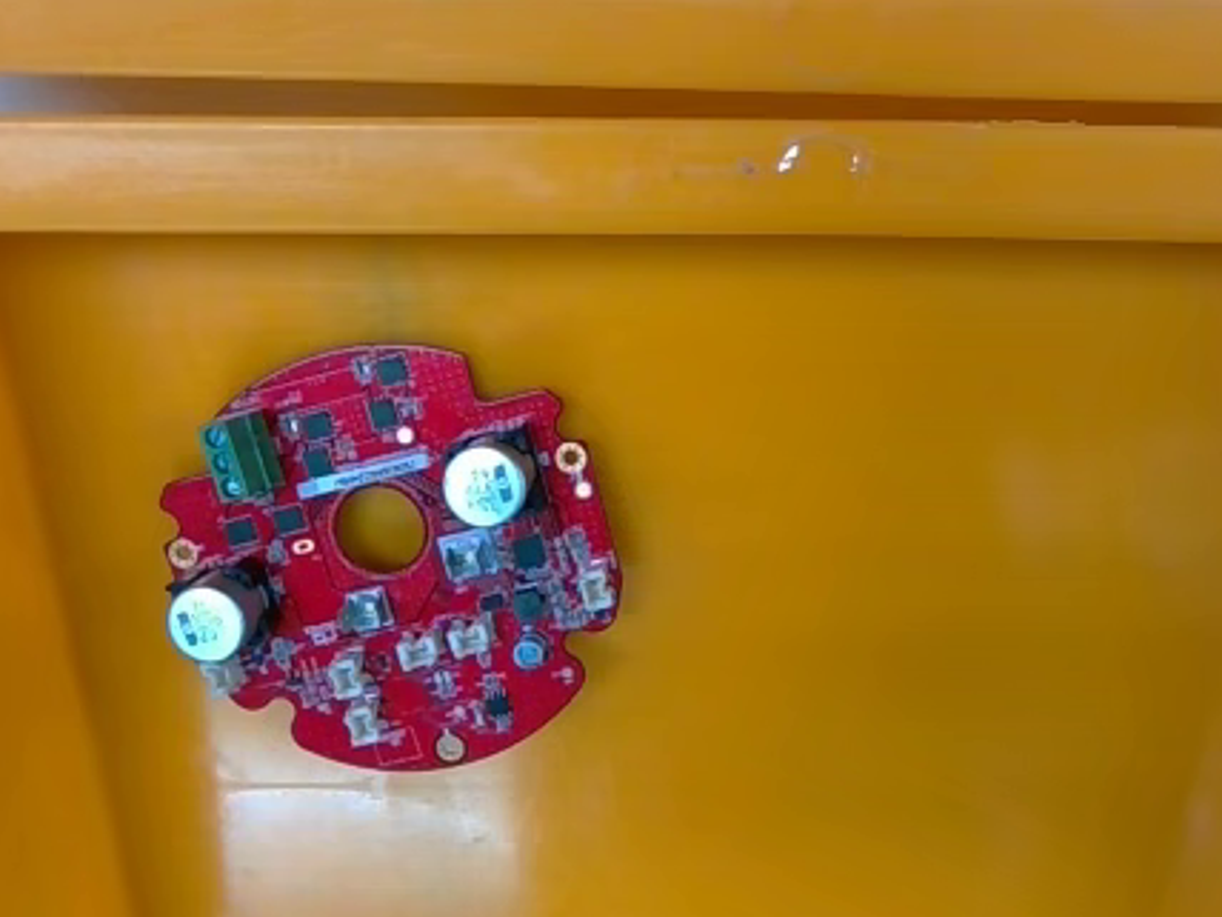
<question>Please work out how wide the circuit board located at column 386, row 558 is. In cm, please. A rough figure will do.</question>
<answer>Roughly 9 cm.</answer>
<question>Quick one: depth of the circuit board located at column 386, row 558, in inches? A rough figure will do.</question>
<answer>Roughly 9 in.</answer>
